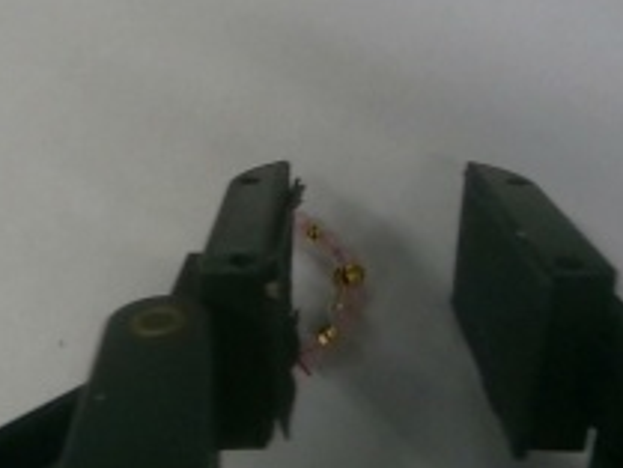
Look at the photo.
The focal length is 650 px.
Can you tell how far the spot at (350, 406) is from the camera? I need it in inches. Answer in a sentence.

The depth of the spot at (350, 406) is 4.4 in.

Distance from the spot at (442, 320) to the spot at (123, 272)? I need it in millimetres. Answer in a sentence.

The Euclidean distance from the spot at (123, 272) to the spot at (442, 320) measures 60 mm.

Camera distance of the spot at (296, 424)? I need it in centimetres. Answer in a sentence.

The spot at (296, 424) lies at roughly 11.2 cm from the camera.

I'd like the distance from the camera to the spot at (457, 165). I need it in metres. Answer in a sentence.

From where the picture was taken, the spot at (457, 165) is about 0.124 m away.

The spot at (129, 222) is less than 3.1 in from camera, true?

No.

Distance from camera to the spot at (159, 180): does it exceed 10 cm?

Yes.

